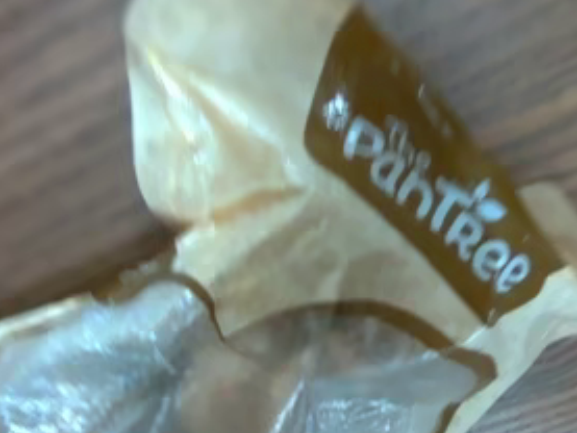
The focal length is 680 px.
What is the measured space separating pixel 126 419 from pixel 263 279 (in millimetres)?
48

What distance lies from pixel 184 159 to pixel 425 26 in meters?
0.075

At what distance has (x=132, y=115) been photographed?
198mm

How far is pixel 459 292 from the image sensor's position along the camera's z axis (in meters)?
0.158

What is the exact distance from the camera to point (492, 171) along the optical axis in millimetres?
157

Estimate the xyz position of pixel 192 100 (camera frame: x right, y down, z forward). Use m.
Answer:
(-0.021, -0.026, 0.164)

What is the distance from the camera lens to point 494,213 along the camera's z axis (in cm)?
15.4

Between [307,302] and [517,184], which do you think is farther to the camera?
[517,184]

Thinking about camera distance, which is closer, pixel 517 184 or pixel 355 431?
pixel 355 431

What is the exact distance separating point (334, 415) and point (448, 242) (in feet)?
0.170

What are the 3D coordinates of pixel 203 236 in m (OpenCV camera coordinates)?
(-0.019, 0.005, 0.165)

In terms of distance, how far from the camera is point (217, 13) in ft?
0.533

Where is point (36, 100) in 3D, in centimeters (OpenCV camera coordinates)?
(-6.5, -3.0, 19.9)

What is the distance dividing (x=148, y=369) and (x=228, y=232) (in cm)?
3.8

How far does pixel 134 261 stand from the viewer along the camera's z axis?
0.678ft

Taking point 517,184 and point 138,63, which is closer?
point 138,63

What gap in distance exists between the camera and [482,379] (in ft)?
0.546

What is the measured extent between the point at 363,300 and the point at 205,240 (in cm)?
3.9

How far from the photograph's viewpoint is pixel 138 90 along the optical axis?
0.176 m

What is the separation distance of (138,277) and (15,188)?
2.29 inches

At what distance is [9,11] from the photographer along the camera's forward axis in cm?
19.4
